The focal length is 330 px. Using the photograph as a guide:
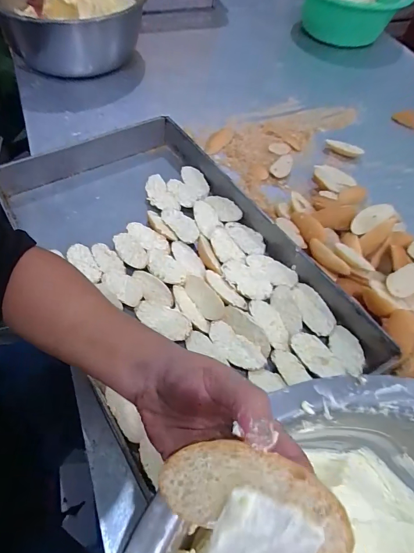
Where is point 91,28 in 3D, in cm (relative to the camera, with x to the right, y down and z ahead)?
(-28.4, -57.9, 82.7)

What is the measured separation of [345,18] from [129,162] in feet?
2.348

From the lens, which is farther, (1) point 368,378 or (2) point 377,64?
(2) point 377,64

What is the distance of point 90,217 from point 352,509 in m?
0.577

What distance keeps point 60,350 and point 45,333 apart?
0.020 metres

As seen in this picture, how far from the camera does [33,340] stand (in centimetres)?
28.3

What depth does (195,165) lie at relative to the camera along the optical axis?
66.7cm

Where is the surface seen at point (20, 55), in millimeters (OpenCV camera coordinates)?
(-490, -561, 871)

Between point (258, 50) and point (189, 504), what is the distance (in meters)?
1.133

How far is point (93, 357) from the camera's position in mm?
265

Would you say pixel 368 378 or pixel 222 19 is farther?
pixel 222 19

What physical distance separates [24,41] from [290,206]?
78.2cm

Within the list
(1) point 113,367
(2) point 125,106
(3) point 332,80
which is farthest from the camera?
(3) point 332,80

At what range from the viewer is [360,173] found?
761mm

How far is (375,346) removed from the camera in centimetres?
47.0

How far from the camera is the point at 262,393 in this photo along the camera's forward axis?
18.5 centimetres

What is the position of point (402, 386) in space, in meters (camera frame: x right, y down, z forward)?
(0.179, 0.107, 0.322)

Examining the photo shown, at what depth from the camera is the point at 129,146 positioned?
26.86 inches

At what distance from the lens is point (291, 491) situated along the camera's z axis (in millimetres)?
164

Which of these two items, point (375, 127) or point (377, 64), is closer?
point (375, 127)

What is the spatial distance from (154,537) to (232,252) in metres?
0.418

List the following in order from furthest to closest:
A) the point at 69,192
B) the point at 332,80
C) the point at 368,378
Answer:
the point at 332,80 > the point at 69,192 > the point at 368,378

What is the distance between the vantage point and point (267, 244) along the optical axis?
585 mm
